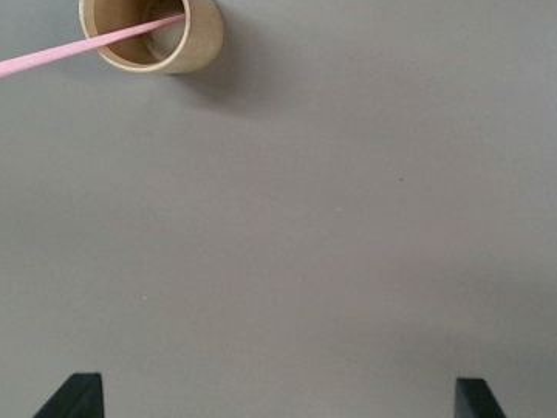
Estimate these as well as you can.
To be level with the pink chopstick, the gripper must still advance 8.8 in.
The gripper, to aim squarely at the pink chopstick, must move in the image up.
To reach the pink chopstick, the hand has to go left.
